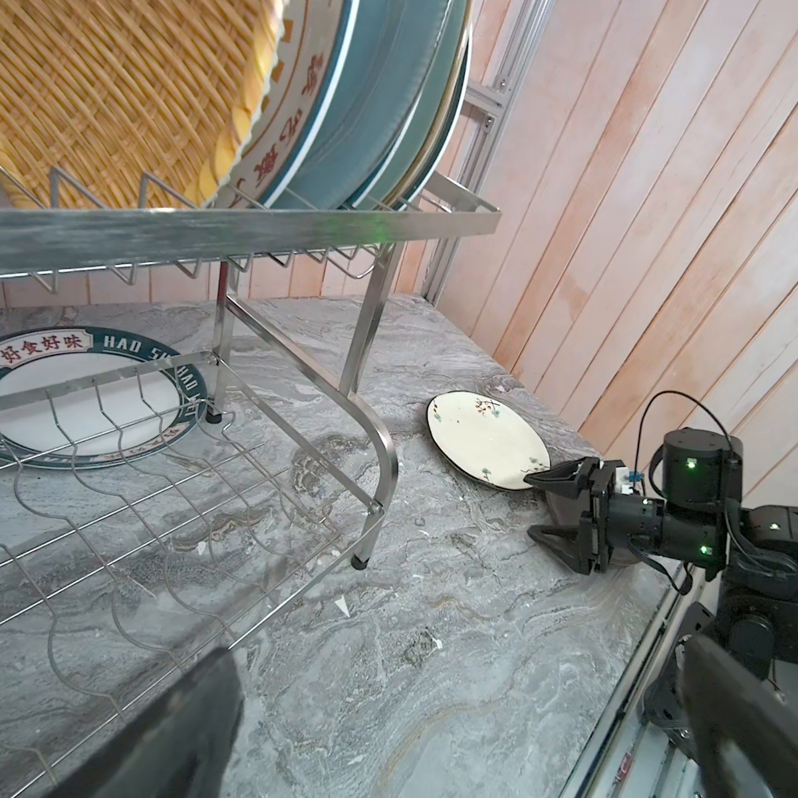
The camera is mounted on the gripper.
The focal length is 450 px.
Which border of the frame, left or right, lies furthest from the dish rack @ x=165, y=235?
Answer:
Right.
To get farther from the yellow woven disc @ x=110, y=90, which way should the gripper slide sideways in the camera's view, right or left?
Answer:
Right.
